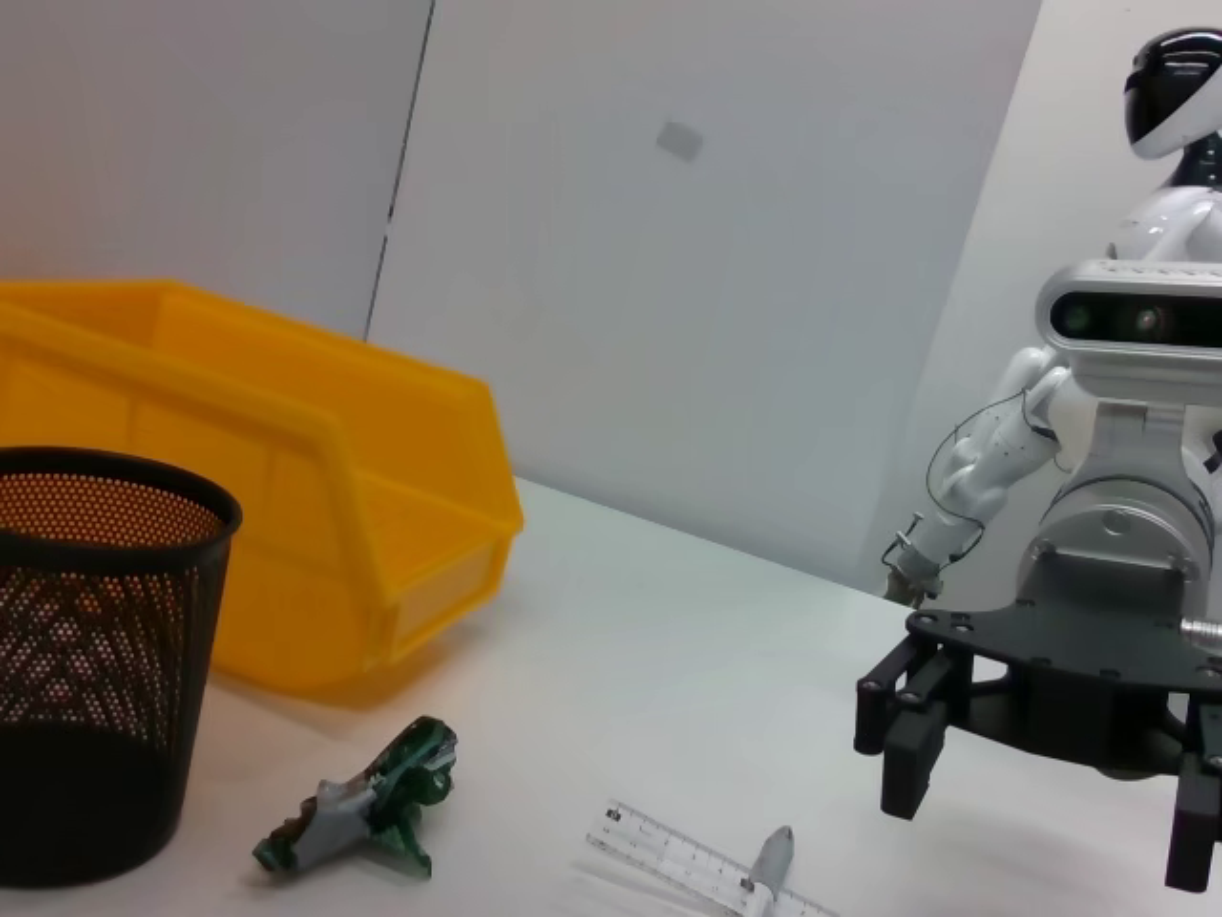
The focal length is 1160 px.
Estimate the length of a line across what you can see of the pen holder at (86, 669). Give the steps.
Actual size ≈ 12.7 cm
Edges: (121, 455), (121, 874)
Apparent size = 874 - 455 = 419 px
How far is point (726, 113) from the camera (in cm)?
81.5
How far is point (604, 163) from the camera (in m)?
0.841
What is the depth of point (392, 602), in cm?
44.4
